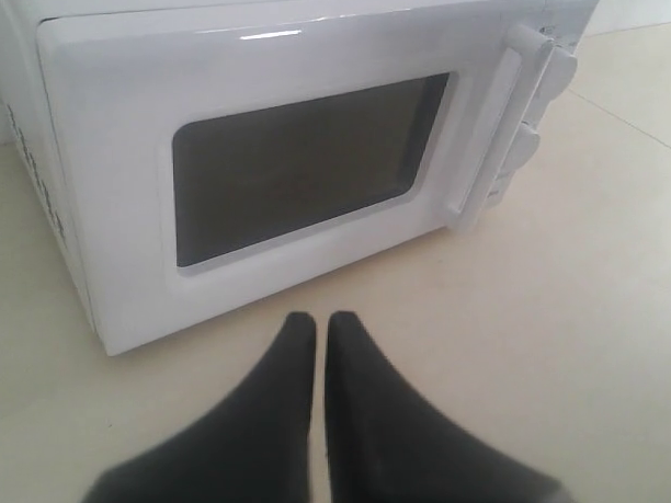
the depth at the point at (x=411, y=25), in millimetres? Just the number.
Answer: 329
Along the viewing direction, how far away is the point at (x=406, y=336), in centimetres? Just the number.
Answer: 47.3
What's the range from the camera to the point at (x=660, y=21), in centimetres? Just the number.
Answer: 124.4
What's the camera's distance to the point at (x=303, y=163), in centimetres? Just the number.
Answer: 38.3
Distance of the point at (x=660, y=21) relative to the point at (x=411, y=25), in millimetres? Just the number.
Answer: 1220
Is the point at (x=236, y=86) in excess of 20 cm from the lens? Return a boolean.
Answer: true
